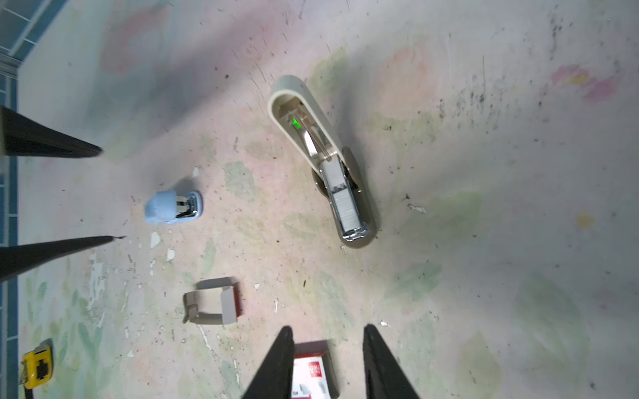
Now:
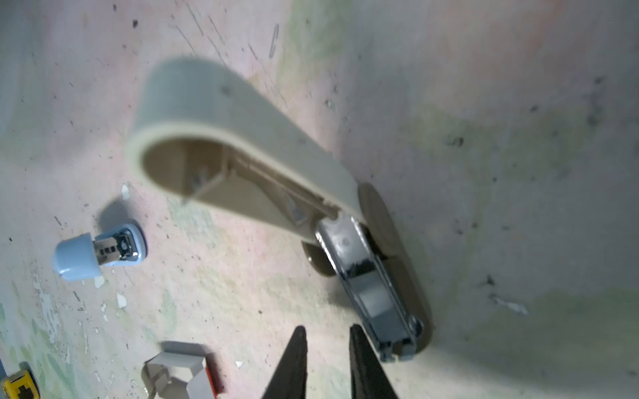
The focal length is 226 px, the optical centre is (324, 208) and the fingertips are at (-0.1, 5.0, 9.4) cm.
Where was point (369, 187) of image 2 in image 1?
[348, 149]
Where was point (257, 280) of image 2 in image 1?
[278, 218]
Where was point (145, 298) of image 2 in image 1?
[192, 247]
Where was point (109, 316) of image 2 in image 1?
[155, 270]
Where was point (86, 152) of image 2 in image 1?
[172, 148]
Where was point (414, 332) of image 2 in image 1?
[366, 225]
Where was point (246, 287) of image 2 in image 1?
[270, 225]
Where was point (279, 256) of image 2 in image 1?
[294, 200]
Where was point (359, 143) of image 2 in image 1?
[343, 131]
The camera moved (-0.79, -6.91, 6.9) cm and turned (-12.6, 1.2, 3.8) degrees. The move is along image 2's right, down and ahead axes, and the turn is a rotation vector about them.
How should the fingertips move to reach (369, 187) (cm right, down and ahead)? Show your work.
Match in image 1: (348, 149)
Lens distortion: small, but non-square pixels can throw off triangulation
Depth by eye ≈ 8.1 cm
Right of the camera = (x − centre x) × depth ÷ focal length = (369 − 324) × 8.1 ÷ 226 = 1.6 cm
Down from the camera = (y − centre y) × depth ÷ focal length = (187 − 208) × 8.1 ÷ 226 = -0.8 cm
Offset = (right, down, depth) − fingertips = (1.6, -0.8, 8.1) − (-0.1, 5.0, 9.4) = (1.7, -5.8, -1.3) cm
If I closed now, would that point be between the fingertips? no
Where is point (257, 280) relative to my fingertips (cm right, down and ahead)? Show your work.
Match in image 1: (278, 218)
Lens distortion: small
With the camera's turn undone = (278, 218) rotated by (12.6, -1.2, -3.8) degrees = (272, 171)
Disparity in y = 171 − 280 = -109 px
Pixels from centre = 171 − 208 = -37 px
Depth = (focal length × move down − pixels from centre × move ahead) ÷ disparity = (226 × (-6.91) − (-37) × 6.9) ÷ (-109) = (-1561.66 − (-255.3)) ÷ (-109) = -1306.36 ÷ (-109) = 12.0 cm
Right of the camera ≈ -3.6 cm
Down from the camera ≈ 3.5 cm
Offset = (right, down, depth) − fingertips = (-3.6, 3.5, 12.0) − (-0.1, 5.0, 9.4) = (-3.5, -1.5, 2.6) cm
If I closed now, would that point be between the fingertips? no
